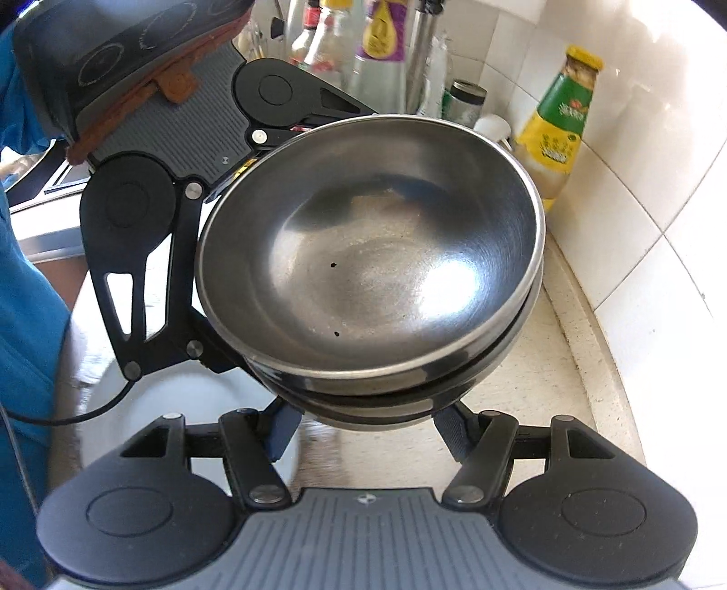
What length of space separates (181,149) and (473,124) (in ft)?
1.59

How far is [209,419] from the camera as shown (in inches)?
9.24

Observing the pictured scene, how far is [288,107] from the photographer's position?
114 millimetres

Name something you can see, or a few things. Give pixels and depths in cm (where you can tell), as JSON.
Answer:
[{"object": "table", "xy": [522, 400], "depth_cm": 28.9}, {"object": "white tiled wall", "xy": [636, 181], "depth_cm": 23.0}, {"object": "white plate", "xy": [150, 400], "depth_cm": 23.1}, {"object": "blue sleeve", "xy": [27, 318]}, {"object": "green-and-yellow sauce bottle", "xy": [560, 132], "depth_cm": 26.8}]

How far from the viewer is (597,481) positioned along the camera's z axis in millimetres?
51

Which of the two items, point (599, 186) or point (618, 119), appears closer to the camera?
point (618, 119)

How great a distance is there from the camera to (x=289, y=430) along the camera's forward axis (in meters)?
0.10

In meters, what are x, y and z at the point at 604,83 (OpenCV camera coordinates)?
(0.259, -0.251, 0.232)

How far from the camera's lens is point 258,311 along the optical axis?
111 millimetres

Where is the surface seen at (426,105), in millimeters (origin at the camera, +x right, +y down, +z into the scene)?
(63, -216, 298)

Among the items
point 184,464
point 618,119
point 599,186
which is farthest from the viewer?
point 599,186

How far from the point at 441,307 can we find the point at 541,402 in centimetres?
24.9

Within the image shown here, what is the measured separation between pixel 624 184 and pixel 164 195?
37.1cm

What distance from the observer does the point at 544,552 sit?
0.120ft

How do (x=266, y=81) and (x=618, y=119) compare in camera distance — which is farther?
(x=618, y=119)

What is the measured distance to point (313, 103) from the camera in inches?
4.70

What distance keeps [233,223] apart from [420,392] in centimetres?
8.3

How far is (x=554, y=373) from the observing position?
30.9 cm
